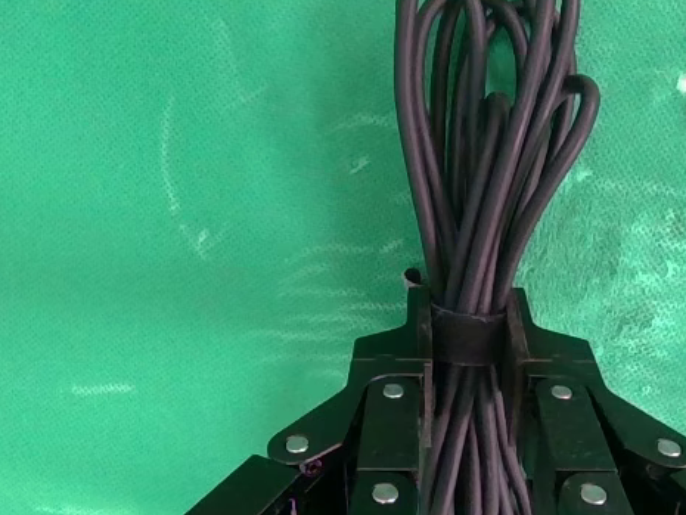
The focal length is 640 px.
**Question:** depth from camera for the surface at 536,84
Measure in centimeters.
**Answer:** 13.3 cm from the camera.

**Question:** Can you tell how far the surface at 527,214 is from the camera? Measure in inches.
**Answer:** Estimated at 5.5 in.

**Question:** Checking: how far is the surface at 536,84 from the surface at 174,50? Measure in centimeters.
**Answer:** About 9.3 cm, straight-line.

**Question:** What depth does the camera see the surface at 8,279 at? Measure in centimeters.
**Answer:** The depth is 19.6 cm.

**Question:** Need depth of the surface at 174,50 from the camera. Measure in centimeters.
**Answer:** The depth is 17.3 cm.

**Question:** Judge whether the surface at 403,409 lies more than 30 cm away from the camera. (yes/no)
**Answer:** no

